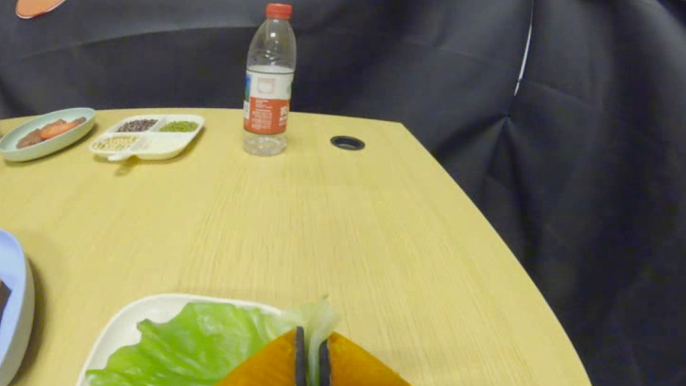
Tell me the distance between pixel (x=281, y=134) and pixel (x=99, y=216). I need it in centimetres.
roughly 27.6 cm

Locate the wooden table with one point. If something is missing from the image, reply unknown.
(x=327, y=231)

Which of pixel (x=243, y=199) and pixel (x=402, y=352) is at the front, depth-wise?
pixel (x=402, y=352)

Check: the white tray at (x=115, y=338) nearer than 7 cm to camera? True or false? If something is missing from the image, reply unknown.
false

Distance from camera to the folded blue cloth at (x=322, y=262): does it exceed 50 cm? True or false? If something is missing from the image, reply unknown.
unknown

